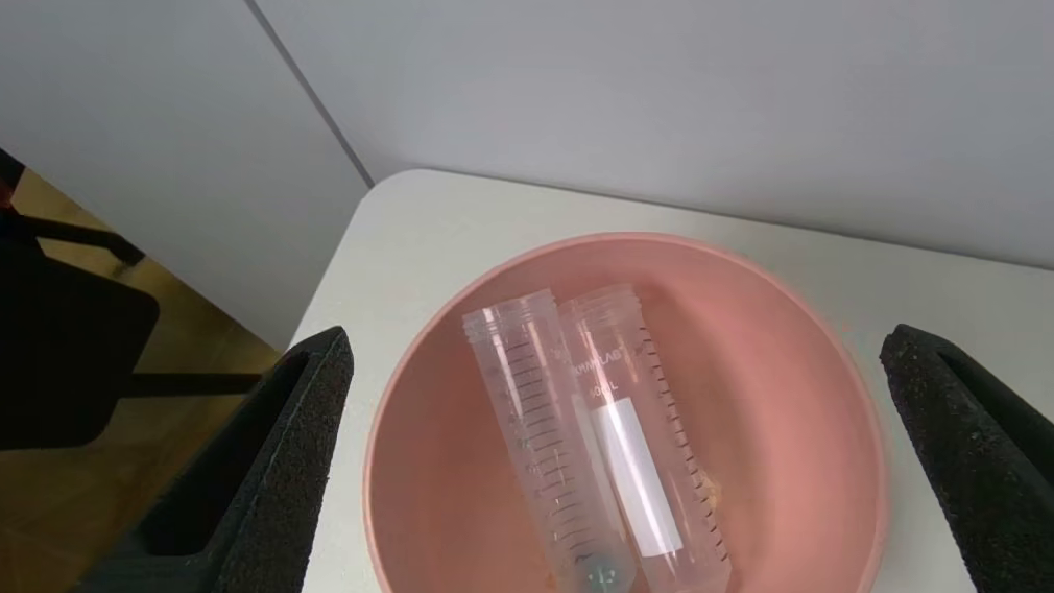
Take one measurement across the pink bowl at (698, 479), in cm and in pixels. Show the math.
Physical size ≈ 14.7 cm
Endpoints: (365, 483), (884, 477)
Size in pixels = √((884 − 365)² + (483 − 477)²) = 519 px
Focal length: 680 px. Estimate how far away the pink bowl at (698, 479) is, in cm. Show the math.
Distance from the camera = focal length × physical size ÷ size in pixels = 680 × 14.7 ÷ 519 = 19.3 cm
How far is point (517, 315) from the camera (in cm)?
23.2
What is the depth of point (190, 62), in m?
0.323
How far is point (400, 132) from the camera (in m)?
0.324
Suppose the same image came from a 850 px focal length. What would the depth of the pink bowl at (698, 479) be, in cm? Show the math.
Distance from the camera = focal length × physical size ÷ size in pixels = 850 × 14.7 ÷ 519 = 24.1 cm
